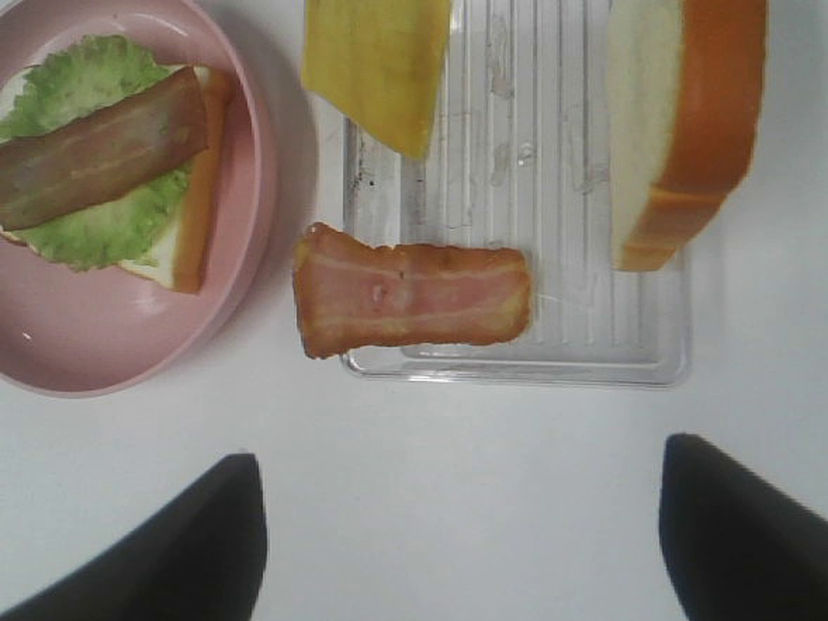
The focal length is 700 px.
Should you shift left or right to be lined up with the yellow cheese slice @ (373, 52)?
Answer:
Pretty sure it's left.
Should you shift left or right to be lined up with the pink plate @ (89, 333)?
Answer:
Pretty sure it's left.
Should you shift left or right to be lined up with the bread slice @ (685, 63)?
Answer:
Pretty sure it's right.
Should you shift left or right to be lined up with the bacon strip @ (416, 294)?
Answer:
Pretty sure it's left.
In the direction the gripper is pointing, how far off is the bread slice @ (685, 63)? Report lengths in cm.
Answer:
Around 8.4 centimetres to go.
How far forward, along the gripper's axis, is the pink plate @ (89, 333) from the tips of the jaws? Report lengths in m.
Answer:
0.242 metres along the approach axis.
